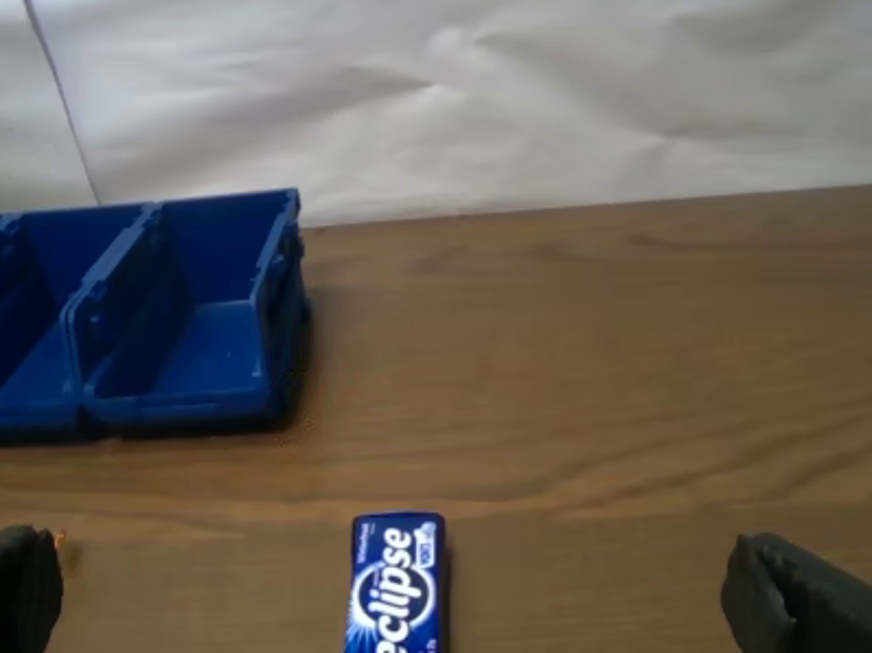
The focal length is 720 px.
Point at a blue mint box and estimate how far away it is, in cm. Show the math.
Position in the image: (395, 625)
Edge pixels: (349, 606), (445, 606)
Apparent size = 445 - 349 = 96 px
Actual size ~ 3.5 cm
Distance = focal length * actual size / apparent size = 720 * 3.5 / 96 = 26.2 cm
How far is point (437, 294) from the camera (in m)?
0.509
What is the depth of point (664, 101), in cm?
56.5
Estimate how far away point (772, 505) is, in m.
0.317
